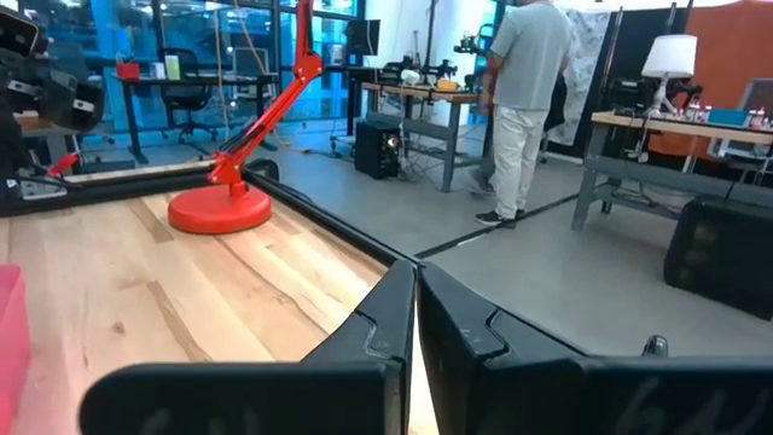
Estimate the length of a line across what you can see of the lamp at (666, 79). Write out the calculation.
Physical size ≈ 32.9 cm
Edge pixels: (664, 104), (671, 35)
Size in the image = √((671 − 664)² + (104 − 35)²) = 69 px
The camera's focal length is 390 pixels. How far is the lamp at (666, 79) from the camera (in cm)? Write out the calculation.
Depth = focal length × physical size / size in the image = 390 × 32.9 / 69 = 186.0 cm
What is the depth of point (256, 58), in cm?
364.6
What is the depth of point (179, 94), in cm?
352.0
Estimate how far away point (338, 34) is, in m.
3.945
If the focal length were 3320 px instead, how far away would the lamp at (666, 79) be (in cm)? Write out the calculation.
Depth = focal length × physical size / size in the image = 3320 × 32.9 / 69 = 1583.0 cm
